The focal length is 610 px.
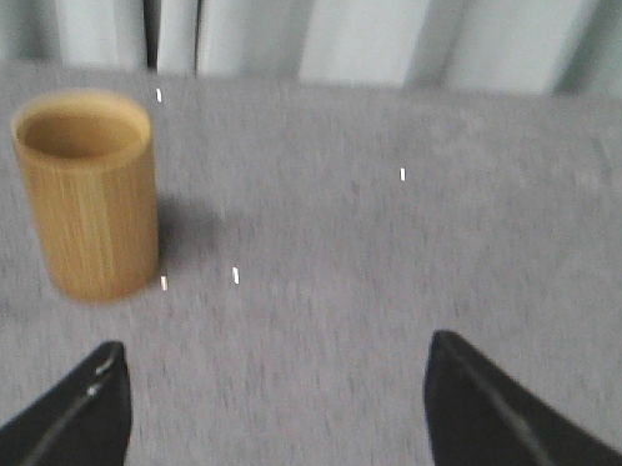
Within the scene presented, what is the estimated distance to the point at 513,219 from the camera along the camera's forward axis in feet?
1.804

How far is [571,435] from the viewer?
0.081 metres

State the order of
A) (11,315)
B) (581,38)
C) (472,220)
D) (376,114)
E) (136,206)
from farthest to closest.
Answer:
(581,38), (376,114), (472,220), (11,315), (136,206)

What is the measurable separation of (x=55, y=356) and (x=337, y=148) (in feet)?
1.060

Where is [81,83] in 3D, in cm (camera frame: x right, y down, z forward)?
(-23.7, -15.5, 62.2)

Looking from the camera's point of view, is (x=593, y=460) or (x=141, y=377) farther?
(x=141, y=377)

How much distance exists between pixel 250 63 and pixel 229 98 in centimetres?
6.7

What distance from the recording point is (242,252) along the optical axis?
479mm

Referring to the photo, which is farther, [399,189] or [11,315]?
[399,189]

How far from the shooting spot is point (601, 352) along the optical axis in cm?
45.4

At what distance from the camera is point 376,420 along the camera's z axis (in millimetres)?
392

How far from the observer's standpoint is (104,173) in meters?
0.343

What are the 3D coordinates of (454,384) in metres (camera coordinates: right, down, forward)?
(0.023, 0.024, 0.101)

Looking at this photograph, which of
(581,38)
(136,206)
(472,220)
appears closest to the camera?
(136,206)

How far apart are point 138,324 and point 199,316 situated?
0.042 metres

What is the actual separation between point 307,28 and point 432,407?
0.621 metres

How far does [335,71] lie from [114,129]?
374 millimetres

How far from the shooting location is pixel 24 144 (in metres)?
0.365

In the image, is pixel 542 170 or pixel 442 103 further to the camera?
pixel 442 103

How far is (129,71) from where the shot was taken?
650mm

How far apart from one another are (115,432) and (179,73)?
0.607 m

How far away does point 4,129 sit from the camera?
0.551 m

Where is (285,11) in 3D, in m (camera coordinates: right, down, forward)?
(-0.027, -0.237, 0.652)
